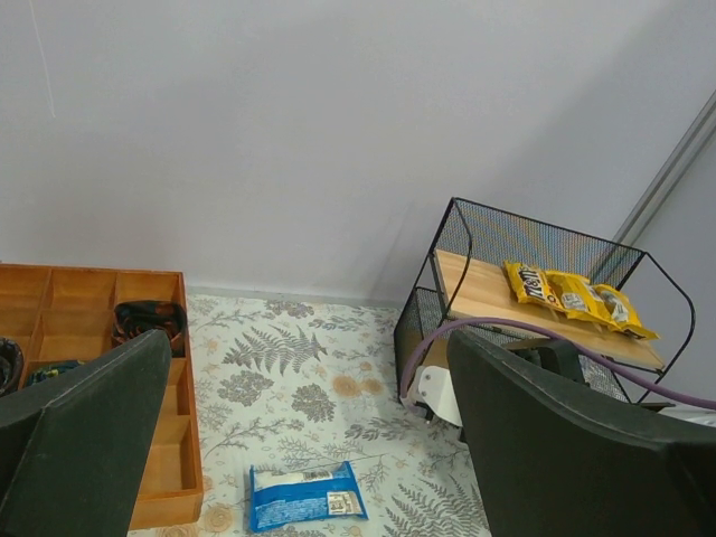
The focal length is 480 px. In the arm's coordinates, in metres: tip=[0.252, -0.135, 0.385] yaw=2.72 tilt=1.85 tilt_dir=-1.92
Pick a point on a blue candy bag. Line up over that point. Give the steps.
Blue candy bag: at (300, 497)
Where the gripper would land: below the picture
Error right in the picture ≈ 0.075 m
Error up in the picture ≈ 0.166 m
Picture right, in the arm's axes = (cos(yaw), sin(yaw)) = (cos(2.72), sin(2.72)) = (-0.912, 0.409)
Picture up, in the arm's axes = (-sin(yaw), cos(yaw)) = (-0.409, -0.912)
Move = error right * picture right + error up * picture up = 0.075 * (-0.912, 0.409) + 0.166 * (-0.409, -0.912) = (-0.136, -0.121) m
New position = tip + move = (0.252, -0.135) + (-0.136, -0.121) = (0.116, -0.256) m
Distance to move = sqrt((-0.136)^2 + (-0.121)^2) = 0.182 m
Lined up already (within 0.02 m)? 0.182 >= 0.02, so no
